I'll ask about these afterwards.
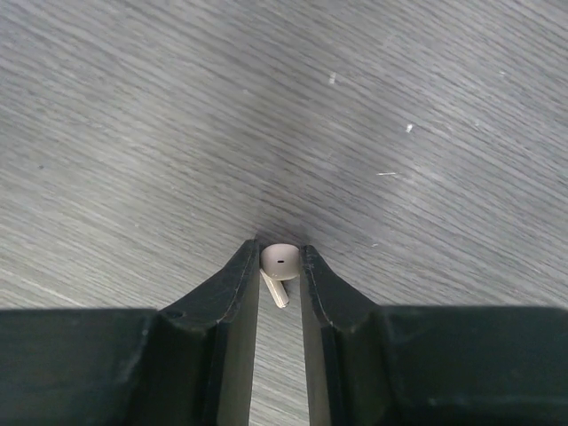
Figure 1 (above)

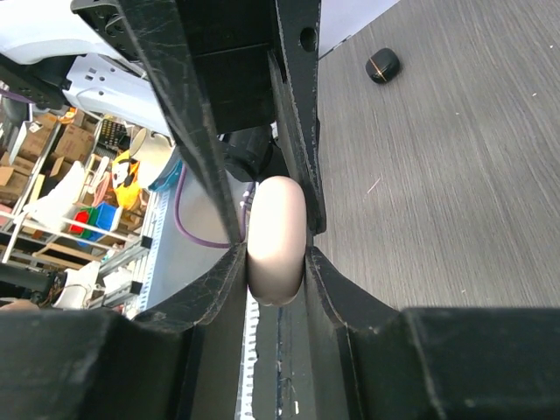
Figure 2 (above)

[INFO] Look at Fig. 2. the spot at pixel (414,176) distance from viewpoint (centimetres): 40
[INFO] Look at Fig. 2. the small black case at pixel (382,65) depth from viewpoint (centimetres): 48
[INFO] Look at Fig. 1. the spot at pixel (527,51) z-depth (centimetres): 12
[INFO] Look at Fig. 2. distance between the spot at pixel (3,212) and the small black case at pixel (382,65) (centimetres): 344
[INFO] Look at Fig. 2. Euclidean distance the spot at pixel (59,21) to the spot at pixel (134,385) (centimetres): 37
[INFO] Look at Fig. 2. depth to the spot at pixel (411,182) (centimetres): 40
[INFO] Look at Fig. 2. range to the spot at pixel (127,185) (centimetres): 269
